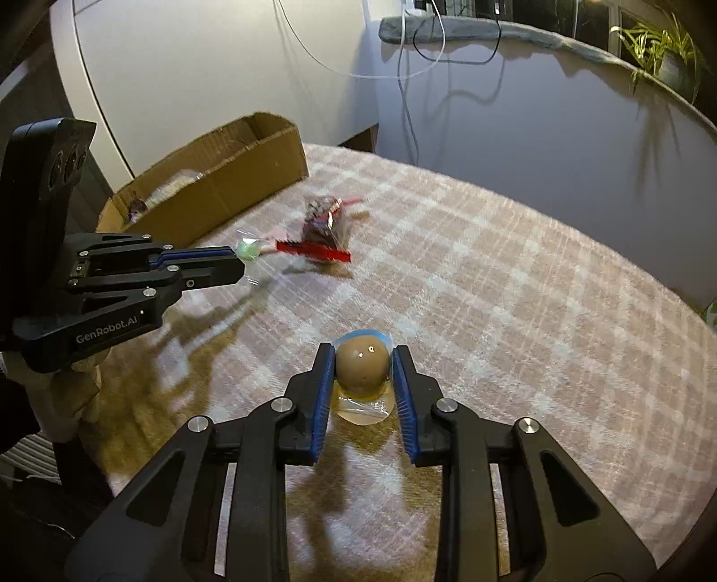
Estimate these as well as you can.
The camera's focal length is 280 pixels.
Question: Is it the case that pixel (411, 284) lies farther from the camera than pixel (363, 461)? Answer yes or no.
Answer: Yes

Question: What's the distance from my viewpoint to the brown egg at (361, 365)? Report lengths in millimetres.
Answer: About 113 mm.

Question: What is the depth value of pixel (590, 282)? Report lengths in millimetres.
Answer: It's about 162 mm away.

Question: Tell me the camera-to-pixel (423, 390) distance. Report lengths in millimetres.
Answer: Estimated at 86 mm.

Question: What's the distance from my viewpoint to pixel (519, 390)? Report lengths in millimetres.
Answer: The camera is 130 mm from pixel (519, 390).

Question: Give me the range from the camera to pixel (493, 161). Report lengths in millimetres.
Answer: 580 mm or so.

